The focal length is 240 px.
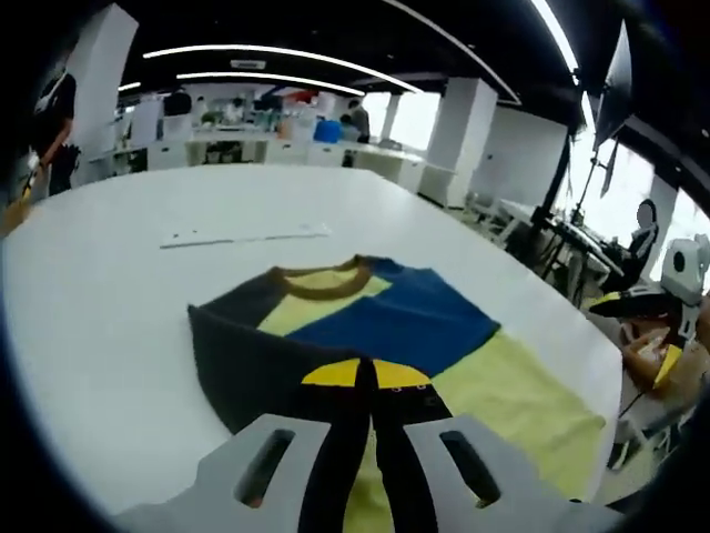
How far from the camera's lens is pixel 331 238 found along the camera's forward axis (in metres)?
0.397

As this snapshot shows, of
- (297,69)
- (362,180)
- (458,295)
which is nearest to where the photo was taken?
(458,295)

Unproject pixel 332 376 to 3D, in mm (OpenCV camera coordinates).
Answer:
(-15, 50, 94)

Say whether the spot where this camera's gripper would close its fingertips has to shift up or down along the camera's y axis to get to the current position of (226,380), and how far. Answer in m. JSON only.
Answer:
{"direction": "down", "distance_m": 0.040}

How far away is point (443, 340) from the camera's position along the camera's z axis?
23.6cm

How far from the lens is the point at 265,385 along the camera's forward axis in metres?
0.145

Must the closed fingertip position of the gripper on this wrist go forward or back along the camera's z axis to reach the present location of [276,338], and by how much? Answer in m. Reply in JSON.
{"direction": "forward", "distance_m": 0.057}

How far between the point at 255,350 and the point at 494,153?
4.996 metres

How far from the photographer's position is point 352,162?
3.345 meters

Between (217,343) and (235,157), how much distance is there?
15.505 feet

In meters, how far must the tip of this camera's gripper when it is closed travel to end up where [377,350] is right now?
0.091

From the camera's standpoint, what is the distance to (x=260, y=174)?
67.4 cm

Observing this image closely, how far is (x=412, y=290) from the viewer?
0.999 ft

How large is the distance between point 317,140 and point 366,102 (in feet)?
15.351

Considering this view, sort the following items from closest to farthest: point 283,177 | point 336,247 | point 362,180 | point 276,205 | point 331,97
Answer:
1. point 336,247
2. point 276,205
3. point 283,177
4. point 362,180
5. point 331,97

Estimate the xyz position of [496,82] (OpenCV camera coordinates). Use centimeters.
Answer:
(236.3, -323.7, 281.8)

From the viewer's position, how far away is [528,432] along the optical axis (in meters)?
0.139

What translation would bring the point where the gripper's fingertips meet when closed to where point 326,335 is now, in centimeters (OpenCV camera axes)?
(-3.4, 1.9, 8.8)

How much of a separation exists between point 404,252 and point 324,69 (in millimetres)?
6289

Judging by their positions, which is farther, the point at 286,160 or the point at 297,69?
the point at 297,69

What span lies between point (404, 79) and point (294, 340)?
5.846m

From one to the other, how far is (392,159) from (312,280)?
113.21 inches

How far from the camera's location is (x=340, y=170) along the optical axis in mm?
950

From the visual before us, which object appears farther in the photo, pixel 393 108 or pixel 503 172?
pixel 393 108

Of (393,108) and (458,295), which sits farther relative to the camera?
(393,108)

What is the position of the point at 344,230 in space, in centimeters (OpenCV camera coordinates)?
(-3.9, -5.9, 43.2)

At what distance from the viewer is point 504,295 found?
1.169 ft
